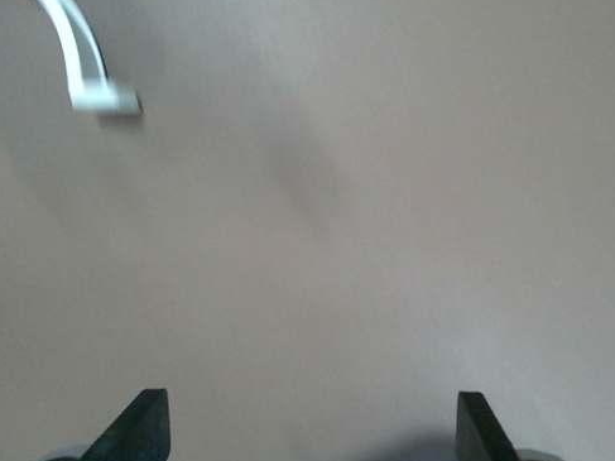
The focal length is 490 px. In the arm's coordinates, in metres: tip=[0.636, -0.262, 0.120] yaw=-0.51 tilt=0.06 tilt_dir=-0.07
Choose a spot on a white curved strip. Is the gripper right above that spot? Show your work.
White curved strip: at (94, 82)
Spot straight below the gripper: (315, 324)
Error right in the picture ~ -0.114 m
Error up in the picture ~ 0.138 m
Picture right, in the arm's axes = (cos(yaw), sin(yaw)) = (cos(-0.51), sin(-0.51)) = (0.873, -0.488)
Picture up, in the arm's axes = (-sin(yaw), cos(yaw)) = (0.488, 0.873)
Move = error right * picture right + error up * picture up = -0.114 * (0.873, -0.488) + 0.138 * (0.488, 0.873) = (-0.032, 0.176) m
New position = tip + move = (0.636, -0.262) + (-0.032, 0.176) = (0.604, -0.086) m
Distance to move = sqrt((-0.032)**2 + 0.176**2) = 0.179 m
Lined up (within 0.02 m)? 0.179 >= 0.02, so no
